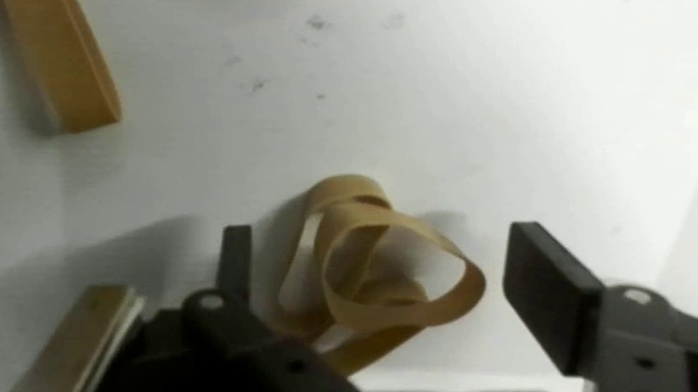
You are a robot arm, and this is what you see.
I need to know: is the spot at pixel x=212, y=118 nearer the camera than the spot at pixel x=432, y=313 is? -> yes
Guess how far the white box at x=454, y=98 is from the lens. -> 17.7 centimetres
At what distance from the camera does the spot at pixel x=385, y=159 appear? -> 18.1 centimetres
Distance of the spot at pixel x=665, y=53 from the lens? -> 17.9 centimetres
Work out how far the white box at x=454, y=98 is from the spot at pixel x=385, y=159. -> 2.5 centimetres
